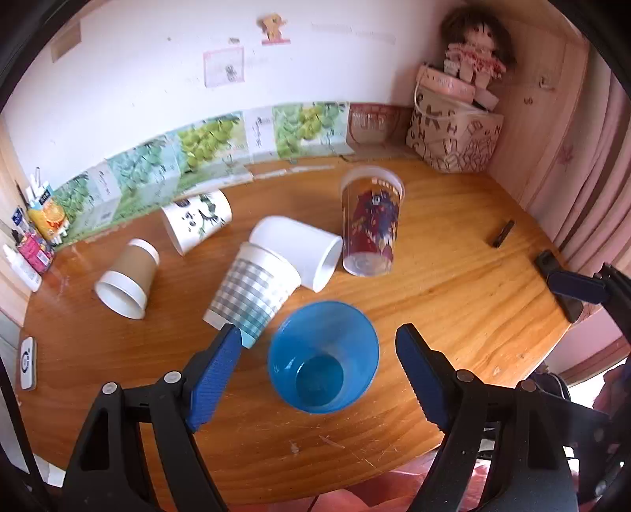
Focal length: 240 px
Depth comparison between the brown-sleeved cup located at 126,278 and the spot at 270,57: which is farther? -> The spot at 270,57.
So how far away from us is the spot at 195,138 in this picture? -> 382 millimetres.
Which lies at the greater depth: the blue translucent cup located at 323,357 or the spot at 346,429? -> The blue translucent cup located at 323,357.
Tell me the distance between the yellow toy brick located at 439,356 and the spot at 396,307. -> I can't find the yellow toy brick in this picture.
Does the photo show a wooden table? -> Yes.
